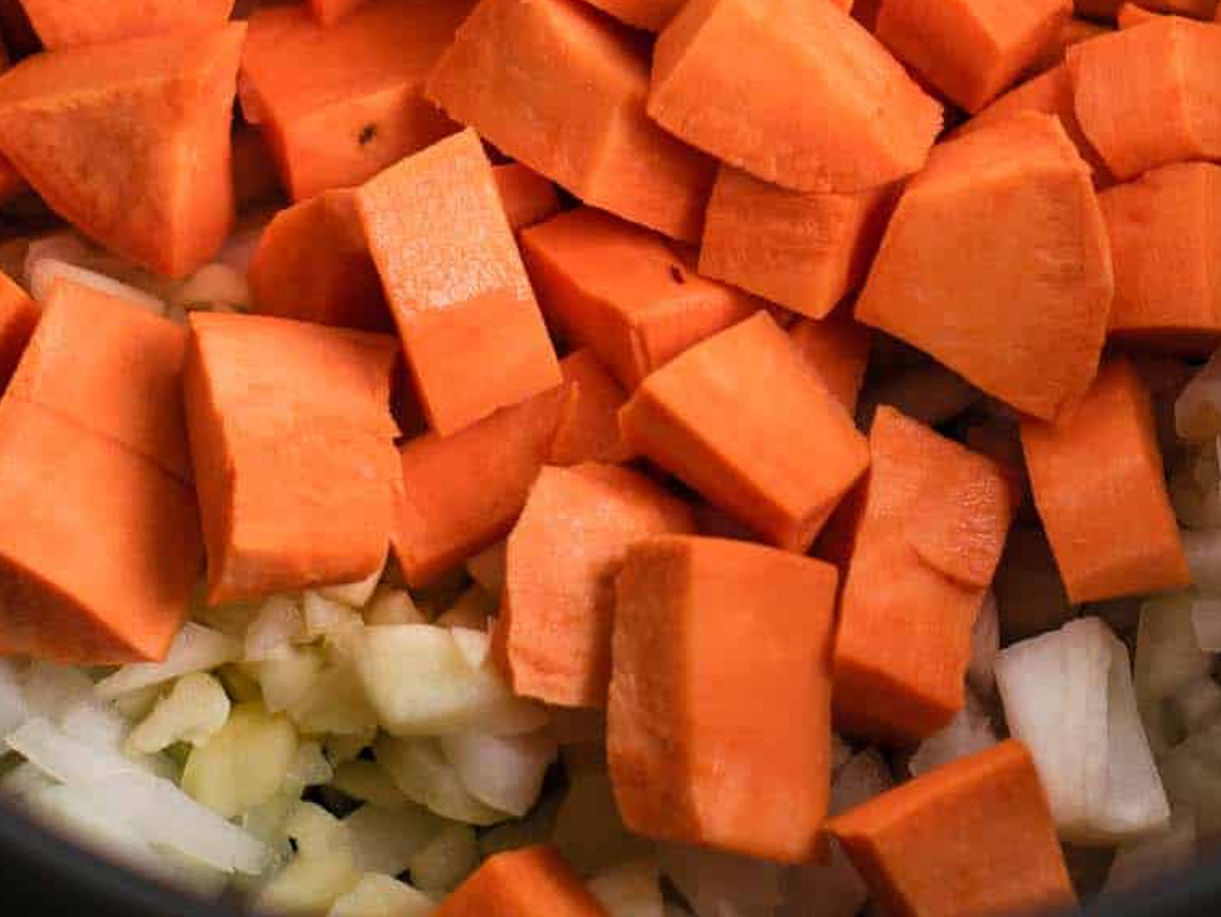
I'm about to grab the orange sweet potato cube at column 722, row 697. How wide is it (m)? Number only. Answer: 0.019
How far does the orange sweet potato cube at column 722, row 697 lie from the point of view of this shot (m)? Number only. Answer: 0.353
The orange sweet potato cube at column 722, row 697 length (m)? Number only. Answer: 0.027
